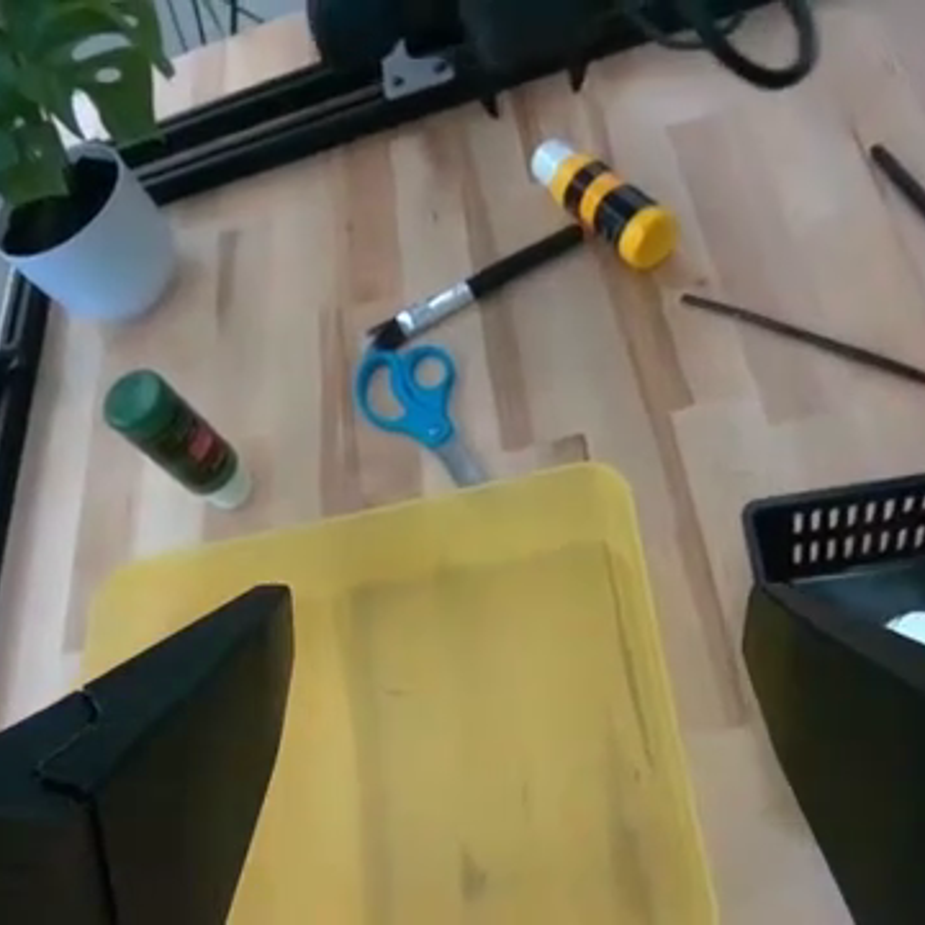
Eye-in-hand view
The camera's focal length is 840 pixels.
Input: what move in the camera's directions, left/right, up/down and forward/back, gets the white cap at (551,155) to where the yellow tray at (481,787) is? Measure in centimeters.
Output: 4.6 left, 32.3 down, 12.3 back
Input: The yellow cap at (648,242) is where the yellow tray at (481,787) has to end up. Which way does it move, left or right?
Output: right
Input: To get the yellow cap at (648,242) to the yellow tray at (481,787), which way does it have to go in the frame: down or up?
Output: down
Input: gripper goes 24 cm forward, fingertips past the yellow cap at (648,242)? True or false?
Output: False
